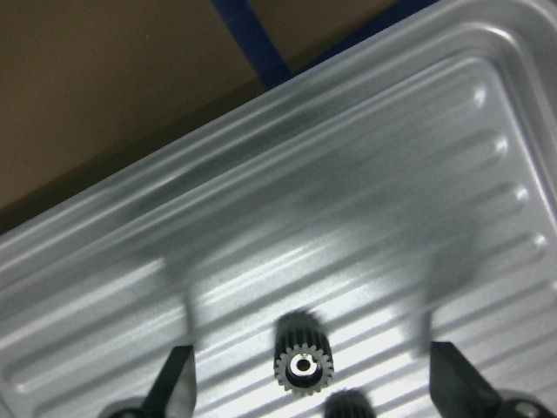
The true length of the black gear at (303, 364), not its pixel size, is three centimetres.
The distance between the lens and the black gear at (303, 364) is fifteen centimetres.
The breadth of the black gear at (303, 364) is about two centimetres.
